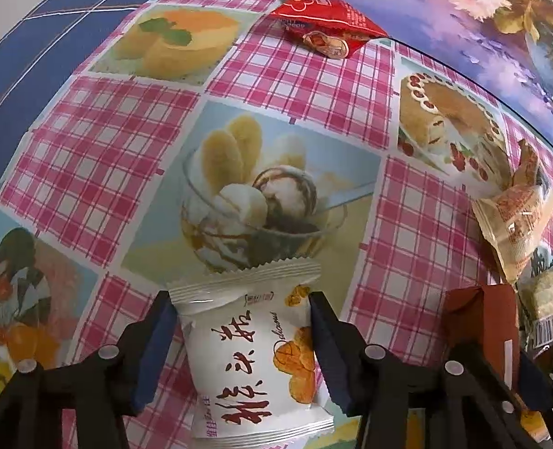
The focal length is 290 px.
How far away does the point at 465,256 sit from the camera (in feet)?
0.482

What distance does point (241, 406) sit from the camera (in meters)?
0.087

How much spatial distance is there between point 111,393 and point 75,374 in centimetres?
1.3

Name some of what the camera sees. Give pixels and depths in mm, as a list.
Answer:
- bench [92,148]: 151 mm
- white snack packet [256,363]: 95 mm

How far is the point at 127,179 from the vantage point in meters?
0.146

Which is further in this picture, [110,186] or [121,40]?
[121,40]

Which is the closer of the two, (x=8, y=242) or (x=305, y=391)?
(x=305, y=391)

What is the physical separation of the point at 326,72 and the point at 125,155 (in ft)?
0.487

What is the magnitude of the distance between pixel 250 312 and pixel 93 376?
0.203 ft

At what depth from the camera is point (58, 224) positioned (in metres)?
0.133

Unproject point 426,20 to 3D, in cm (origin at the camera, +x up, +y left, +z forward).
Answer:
(18.0, -14.3, 18.0)

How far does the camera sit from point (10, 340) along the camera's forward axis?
106 mm

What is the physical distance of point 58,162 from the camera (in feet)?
0.479

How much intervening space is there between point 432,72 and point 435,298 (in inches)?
7.56

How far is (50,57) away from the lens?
184mm

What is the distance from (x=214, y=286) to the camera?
10.8 cm

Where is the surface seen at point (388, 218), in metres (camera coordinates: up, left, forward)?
(0.003, -0.063, 0.150)

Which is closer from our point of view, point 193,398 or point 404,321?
point 193,398
